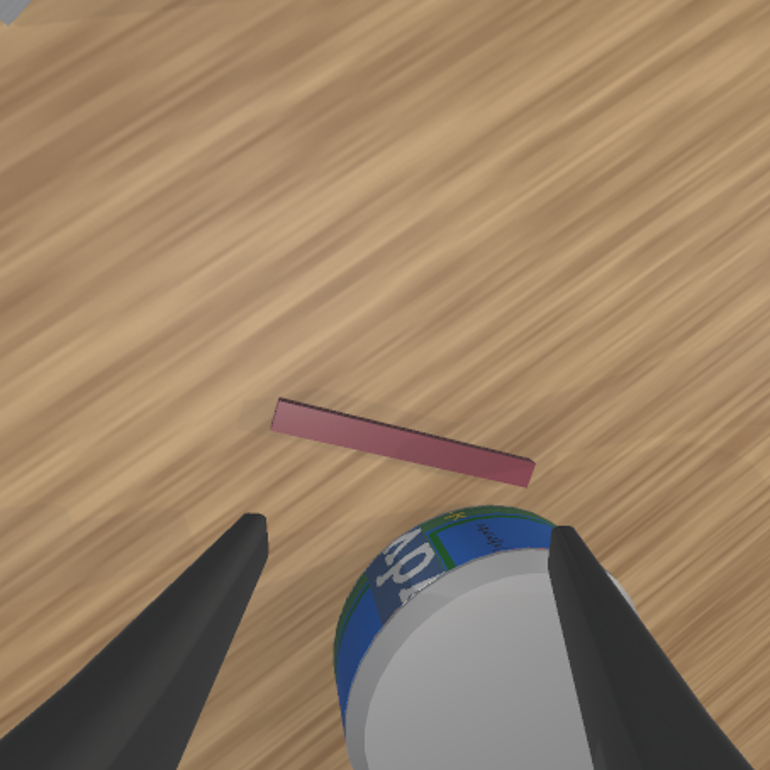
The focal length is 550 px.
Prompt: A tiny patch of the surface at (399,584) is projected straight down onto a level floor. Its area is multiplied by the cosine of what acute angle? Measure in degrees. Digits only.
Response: 90

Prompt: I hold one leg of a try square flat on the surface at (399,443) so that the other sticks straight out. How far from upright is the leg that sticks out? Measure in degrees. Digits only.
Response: 0

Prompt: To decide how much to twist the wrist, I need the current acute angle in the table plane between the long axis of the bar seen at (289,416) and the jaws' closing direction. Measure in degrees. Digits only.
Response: 17

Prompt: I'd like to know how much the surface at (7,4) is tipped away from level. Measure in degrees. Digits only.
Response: 90

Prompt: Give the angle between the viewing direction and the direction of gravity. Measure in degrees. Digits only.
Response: 17

